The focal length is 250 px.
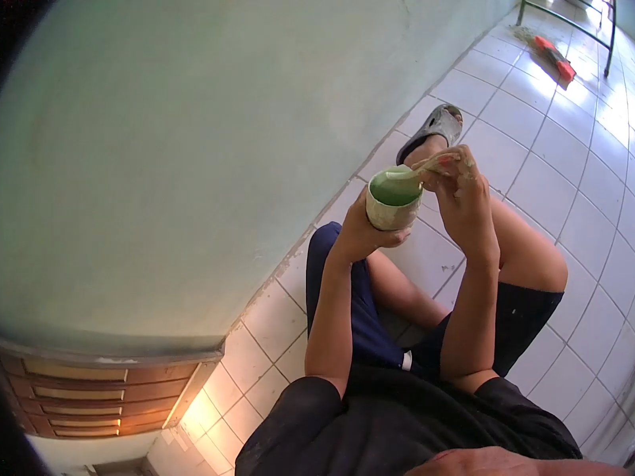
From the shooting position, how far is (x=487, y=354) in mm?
286

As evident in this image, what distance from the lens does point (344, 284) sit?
0.418m

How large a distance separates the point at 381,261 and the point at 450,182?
293 mm

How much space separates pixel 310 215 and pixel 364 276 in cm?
31.1

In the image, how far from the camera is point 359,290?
516 millimetres

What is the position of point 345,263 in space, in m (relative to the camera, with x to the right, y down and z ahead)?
(0.048, 0.044, 0.415)

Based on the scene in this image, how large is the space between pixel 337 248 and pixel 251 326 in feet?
1.799

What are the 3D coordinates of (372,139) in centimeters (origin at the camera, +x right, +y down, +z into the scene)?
(16.7, -30.7, 70.5)

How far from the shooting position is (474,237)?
242 mm

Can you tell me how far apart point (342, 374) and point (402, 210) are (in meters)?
0.308

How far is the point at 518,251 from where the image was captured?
0.318 m

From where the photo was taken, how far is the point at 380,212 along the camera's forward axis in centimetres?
35.3

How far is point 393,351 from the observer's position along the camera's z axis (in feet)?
1.520

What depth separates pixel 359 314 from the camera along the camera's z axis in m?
0.497

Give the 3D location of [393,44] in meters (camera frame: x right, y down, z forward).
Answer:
(0.191, -0.532, 0.489)

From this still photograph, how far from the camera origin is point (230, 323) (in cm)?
83.5
